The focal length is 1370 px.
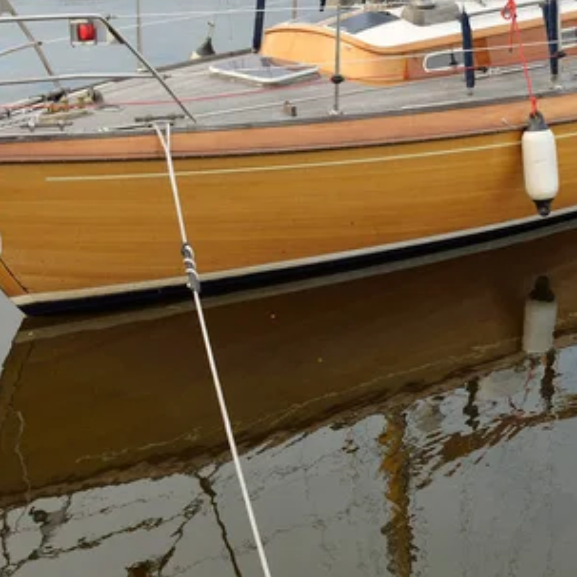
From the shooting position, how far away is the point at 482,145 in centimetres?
1269

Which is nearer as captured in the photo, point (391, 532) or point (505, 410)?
point (391, 532)

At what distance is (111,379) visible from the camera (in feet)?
38.1

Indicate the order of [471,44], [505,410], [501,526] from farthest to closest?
[471,44], [505,410], [501,526]

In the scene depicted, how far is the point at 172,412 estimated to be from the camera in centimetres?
1110

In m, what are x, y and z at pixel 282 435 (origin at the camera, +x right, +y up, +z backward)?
(-0.04, -1.15, -10.72)

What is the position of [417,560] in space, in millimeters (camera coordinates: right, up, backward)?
(855, -1799, -8956)

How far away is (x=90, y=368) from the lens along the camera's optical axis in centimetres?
1184

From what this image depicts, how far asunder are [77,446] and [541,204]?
5096mm

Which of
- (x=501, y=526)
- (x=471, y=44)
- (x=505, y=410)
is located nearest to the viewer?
(x=501, y=526)

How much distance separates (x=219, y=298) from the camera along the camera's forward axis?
41.8ft

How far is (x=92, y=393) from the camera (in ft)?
37.6

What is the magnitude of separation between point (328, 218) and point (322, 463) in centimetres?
296

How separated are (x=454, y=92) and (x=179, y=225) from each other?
3.26 m

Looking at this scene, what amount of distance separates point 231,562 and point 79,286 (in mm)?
3927

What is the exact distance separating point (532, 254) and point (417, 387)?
9.50ft

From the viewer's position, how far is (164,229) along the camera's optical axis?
1196 cm

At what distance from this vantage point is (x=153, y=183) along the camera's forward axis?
11549mm

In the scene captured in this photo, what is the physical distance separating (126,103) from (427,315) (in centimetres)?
336

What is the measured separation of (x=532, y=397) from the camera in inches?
439

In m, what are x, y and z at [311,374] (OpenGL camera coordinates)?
(0.19, -0.73, -11.61)

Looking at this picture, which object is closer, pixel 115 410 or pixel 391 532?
pixel 391 532
